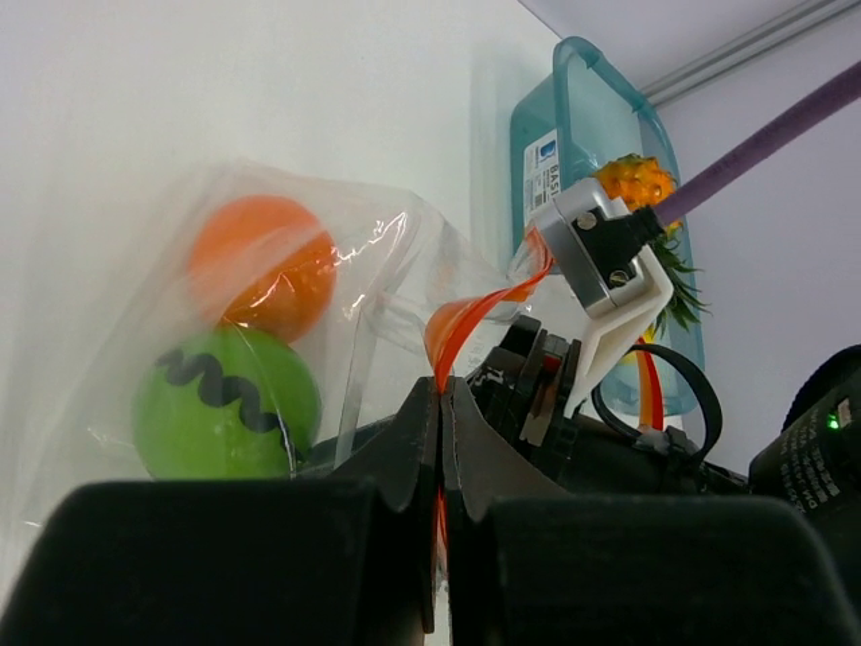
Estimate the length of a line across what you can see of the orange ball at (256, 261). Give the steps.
Actual size: about 8.7 cm
Edges: (195, 243), (334, 284)
Apparent size = sqrt((334 - 195)^2 + (284 - 243)^2) = 145 px
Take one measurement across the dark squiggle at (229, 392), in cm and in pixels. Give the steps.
Actual size: about 7.4 cm
Edges: (165, 354), (287, 426)
Apparent size = sqrt((287 - 165)^2 + (426 - 354)^2) = 142 px
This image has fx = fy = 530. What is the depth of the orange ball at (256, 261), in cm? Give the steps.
Distance from the camera = focal length * actual size / apparent size = 530 * 8.7 / 145 = 31.8 cm
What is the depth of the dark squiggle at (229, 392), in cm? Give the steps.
Distance from the camera = focal length * actual size / apparent size = 530 * 7.4 / 142 = 27.6 cm
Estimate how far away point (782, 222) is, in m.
0.675
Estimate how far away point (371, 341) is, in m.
0.372
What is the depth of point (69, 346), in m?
0.247
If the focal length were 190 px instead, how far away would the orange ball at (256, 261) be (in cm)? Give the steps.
Distance from the camera = focal length * actual size / apparent size = 190 * 8.7 / 145 = 11.4 cm
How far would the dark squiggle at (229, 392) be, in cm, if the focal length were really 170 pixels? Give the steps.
Distance from the camera = focal length * actual size / apparent size = 170 * 7.4 / 142 = 8.9 cm
